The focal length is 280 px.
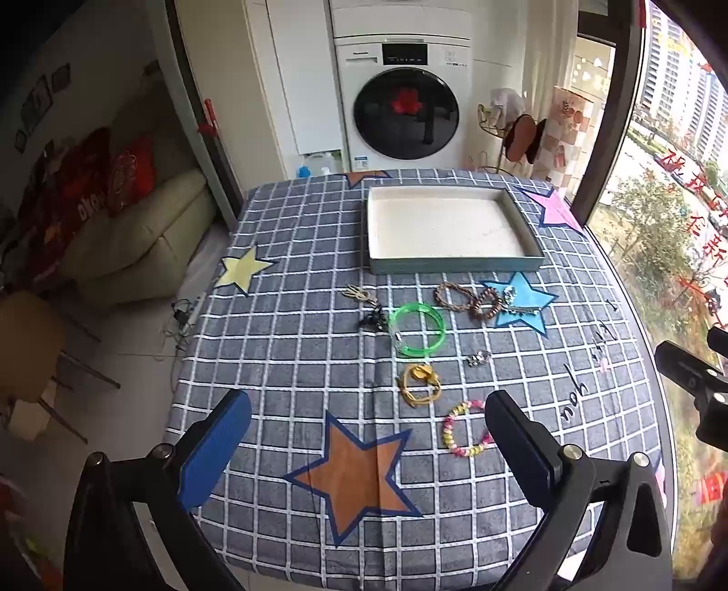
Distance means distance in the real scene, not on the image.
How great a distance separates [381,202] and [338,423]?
1.410ft

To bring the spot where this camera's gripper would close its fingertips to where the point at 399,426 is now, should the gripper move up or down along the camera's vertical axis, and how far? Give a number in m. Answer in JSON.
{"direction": "down", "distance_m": 0.102}

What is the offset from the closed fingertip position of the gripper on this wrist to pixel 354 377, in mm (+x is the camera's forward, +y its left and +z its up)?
(221, 16, -50)

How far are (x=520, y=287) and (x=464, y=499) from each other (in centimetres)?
32.7

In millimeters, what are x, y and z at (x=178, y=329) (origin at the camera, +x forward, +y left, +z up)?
(1071, 862, -85)

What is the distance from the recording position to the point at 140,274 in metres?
0.91

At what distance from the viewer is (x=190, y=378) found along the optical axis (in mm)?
361

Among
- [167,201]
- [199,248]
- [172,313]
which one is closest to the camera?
[167,201]

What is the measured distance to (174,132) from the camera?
86.1 cm

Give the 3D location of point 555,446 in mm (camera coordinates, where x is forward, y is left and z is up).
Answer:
(68, -61, -44)

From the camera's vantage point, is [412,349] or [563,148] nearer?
[412,349]

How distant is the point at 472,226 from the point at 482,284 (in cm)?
13.8

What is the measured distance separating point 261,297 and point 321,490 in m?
0.30

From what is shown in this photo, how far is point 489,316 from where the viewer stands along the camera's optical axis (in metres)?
0.38

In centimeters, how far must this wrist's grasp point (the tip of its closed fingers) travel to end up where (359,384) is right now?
22.2

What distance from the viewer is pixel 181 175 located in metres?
0.94

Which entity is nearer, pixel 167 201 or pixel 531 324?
pixel 531 324

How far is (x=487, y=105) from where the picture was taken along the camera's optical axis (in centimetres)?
100.8

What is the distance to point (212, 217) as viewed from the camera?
1.19m

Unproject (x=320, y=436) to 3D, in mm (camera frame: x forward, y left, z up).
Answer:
(312, 56, -151)

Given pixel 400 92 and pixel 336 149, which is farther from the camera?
pixel 336 149

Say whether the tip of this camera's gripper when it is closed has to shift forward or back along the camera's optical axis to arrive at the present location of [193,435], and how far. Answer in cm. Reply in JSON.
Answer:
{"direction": "back", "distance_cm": 5.4}

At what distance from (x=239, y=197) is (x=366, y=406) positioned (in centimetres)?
116.7

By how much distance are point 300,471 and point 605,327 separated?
51.3 cm

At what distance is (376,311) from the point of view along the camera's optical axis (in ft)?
1.31

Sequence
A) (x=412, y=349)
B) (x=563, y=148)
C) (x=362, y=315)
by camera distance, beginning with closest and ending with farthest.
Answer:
(x=412, y=349) → (x=362, y=315) → (x=563, y=148)

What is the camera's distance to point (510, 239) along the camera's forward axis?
0.46m
